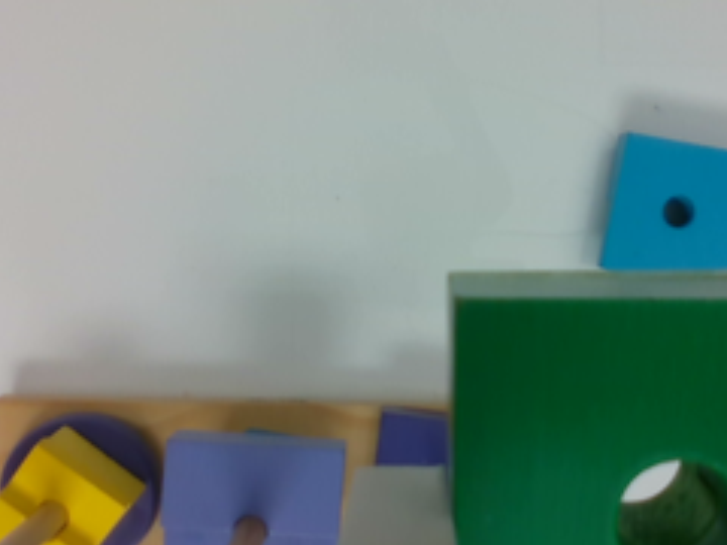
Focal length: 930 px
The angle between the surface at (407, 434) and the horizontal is 6°.
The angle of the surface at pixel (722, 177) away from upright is 86°.
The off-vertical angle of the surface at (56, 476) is 83°.
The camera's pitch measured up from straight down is 3°.
